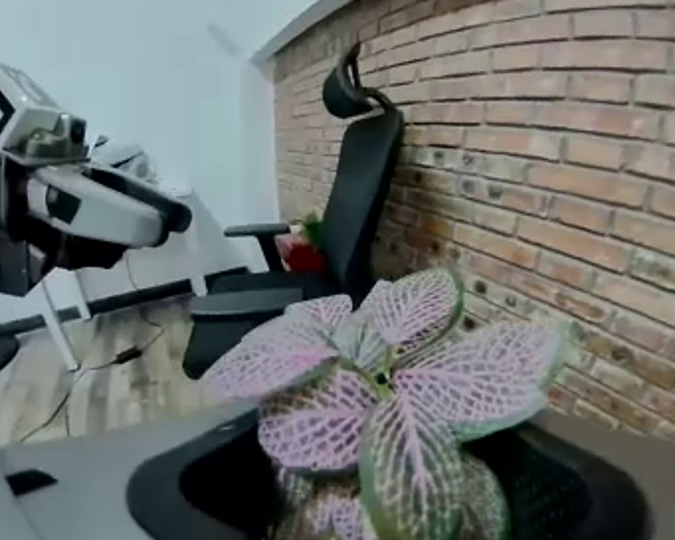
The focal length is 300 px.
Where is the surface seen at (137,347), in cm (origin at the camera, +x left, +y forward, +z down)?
(106.9, 148.0, 41.1)

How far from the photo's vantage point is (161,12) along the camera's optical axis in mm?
1282

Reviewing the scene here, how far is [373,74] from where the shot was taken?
869mm

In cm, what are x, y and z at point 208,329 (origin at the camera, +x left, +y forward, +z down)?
(37.3, 85.2, 17.1)

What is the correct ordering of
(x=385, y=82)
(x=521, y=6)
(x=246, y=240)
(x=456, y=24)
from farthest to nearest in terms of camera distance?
(x=246, y=240), (x=385, y=82), (x=456, y=24), (x=521, y=6)

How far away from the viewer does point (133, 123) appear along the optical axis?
4.680 feet

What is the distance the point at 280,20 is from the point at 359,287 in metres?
1.207

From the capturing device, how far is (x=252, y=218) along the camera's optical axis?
1941 millimetres

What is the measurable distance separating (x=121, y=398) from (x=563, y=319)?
161.7 centimetres

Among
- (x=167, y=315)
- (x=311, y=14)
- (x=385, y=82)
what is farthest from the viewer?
(x=167, y=315)

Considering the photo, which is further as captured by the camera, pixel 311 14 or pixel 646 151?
pixel 311 14

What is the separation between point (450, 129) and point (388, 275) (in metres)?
0.530

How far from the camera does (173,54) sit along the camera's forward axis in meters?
1.400

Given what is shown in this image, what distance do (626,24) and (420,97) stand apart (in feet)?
1.721

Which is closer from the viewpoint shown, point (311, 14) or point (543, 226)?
point (543, 226)

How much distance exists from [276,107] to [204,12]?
735 millimetres

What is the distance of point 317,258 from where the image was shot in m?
1.271

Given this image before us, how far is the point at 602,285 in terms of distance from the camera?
1.425 feet

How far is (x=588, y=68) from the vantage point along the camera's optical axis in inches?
13.95

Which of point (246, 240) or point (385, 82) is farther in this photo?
point (246, 240)

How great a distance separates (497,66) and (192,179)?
1686 millimetres

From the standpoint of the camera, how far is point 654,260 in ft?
1.122

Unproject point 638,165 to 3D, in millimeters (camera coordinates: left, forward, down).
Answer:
(-493, 333, -173)
